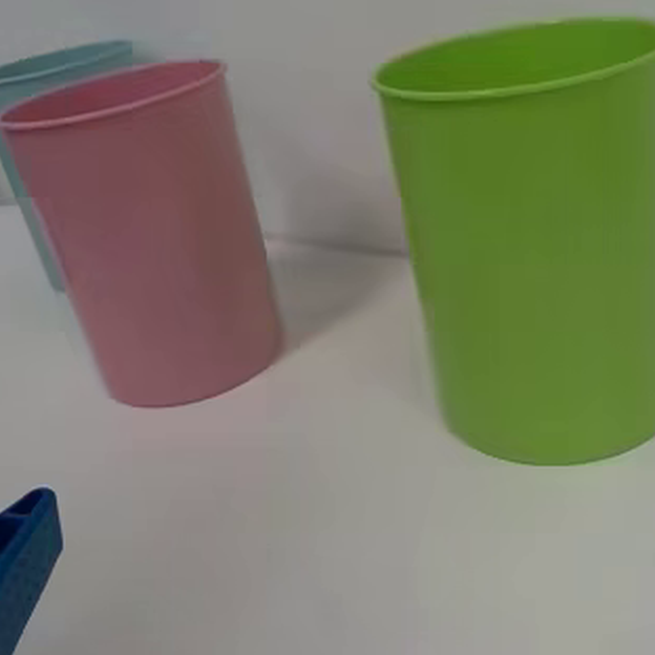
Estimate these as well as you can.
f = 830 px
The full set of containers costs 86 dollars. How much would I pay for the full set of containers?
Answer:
The full set costs 86 dollars.
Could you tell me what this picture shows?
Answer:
Three open-topped bins in pink, green and light blue stand on a white surface near a pale wall, with a dark blue object at the lower left edge.
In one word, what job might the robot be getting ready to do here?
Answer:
Sorting
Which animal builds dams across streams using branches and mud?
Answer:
The beaver
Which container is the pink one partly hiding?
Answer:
The pink container is in front of the light blue one, partly hiding it.
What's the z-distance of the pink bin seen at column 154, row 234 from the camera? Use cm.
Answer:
53.7 centimetres
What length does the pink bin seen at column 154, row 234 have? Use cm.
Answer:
26.8 centimetres
